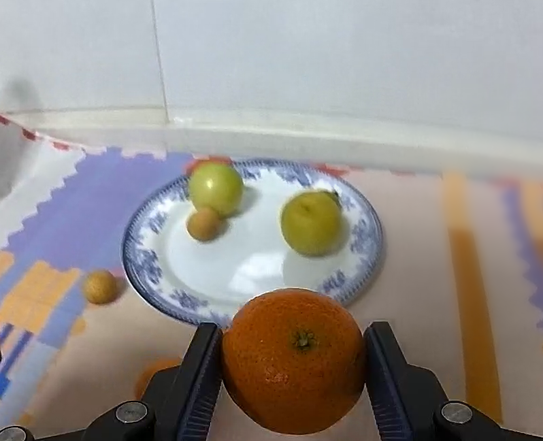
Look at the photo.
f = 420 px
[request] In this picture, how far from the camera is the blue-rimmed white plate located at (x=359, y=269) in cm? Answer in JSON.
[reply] {"value_cm": 31}
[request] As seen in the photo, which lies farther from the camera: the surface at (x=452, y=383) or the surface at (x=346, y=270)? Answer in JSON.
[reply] {"value": "surface at (x=346, y=270)"}
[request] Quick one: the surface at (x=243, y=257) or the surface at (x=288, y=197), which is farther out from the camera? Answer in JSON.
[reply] {"value": "surface at (x=288, y=197)"}
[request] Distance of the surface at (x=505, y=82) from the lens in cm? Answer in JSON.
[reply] {"value_cm": 35}
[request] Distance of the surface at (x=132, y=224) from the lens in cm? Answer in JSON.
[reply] {"value_cm": 36}
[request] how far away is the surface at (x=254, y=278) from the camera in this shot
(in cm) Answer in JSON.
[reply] {"value_cm": 32}
